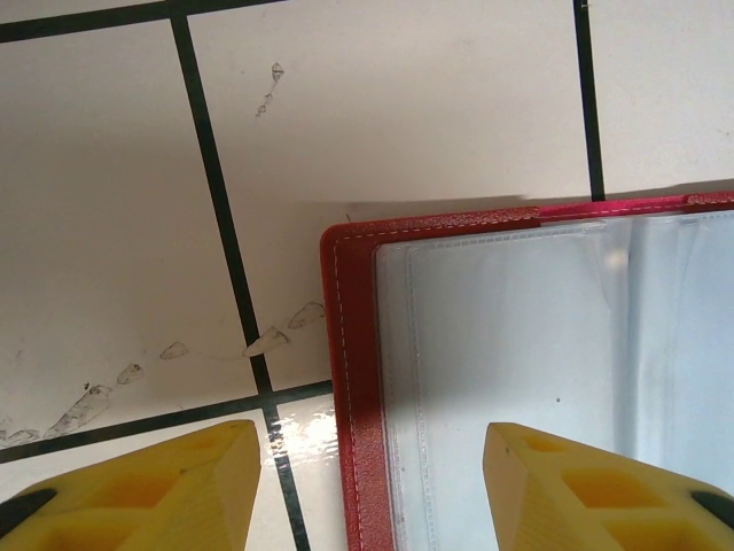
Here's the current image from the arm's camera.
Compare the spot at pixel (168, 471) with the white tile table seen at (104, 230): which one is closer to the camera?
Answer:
the spot at pixel (168, 471)
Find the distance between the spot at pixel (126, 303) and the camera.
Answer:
116 millimetres
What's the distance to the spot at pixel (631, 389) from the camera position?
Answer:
124 millimetres
